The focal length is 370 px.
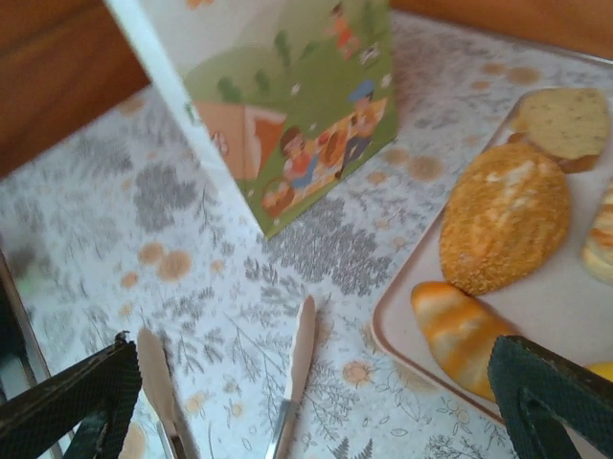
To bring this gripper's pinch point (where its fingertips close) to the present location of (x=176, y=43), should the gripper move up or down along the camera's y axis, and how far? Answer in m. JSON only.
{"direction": "up", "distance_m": 0.162}

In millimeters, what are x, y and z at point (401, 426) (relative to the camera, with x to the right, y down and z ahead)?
(72, 149, 284)

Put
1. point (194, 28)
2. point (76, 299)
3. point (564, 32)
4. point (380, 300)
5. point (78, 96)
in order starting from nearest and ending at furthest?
point (194, 28) → point (380, 300) → point (76, 299) → point (564, 32) → point (78, 96)

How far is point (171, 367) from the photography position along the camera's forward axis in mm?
351

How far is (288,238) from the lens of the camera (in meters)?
0.409

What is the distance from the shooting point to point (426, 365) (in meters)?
0.303

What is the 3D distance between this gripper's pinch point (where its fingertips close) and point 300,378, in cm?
22.7

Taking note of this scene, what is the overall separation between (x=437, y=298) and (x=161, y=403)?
0.250 metres

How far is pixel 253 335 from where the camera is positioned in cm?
35.3

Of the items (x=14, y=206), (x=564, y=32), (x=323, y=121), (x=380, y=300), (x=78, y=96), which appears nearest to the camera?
(x=380, y=300)

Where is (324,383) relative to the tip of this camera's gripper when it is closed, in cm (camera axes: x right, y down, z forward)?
(1.2, 9.6, 21.9)

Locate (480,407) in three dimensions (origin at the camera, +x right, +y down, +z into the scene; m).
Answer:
(0.129, 0.131, 0.276)

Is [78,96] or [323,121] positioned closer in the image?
[323,121]

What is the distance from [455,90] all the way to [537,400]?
49.3 cm

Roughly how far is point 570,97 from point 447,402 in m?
0.355

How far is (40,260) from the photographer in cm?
46.8

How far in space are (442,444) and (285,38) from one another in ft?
1.096

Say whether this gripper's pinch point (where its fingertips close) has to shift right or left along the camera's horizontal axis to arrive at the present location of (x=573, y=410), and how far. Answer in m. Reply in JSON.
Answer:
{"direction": "right", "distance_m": 0.046}

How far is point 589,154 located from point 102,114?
0.762 meters

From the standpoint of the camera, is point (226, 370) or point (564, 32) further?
point (564, 32)

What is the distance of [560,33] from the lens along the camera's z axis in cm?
51.4

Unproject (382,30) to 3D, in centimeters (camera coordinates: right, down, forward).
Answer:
(7.2, -19.6, 35.7)

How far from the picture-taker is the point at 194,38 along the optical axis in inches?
10.14

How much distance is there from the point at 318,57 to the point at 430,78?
253mm

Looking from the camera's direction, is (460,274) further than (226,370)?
No

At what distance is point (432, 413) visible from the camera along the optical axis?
28.6 centimetres

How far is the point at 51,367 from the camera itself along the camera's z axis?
377 mm
